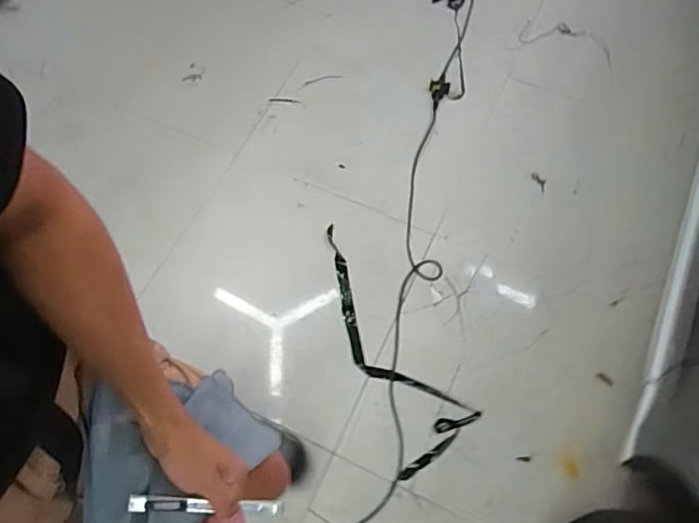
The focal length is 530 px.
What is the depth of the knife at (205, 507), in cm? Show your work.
Opposite edges: (127, 504), (282, 506)
Real span parallel to the image plane ~ 13.8 cm
Span in pixels = sqrt((282 - 127)**2 + (506 - 504)**2) = 155 px
Distance from the camera = focal length * real span / span in pixels = 530 * 13.8 / 155 = 47.2 cm
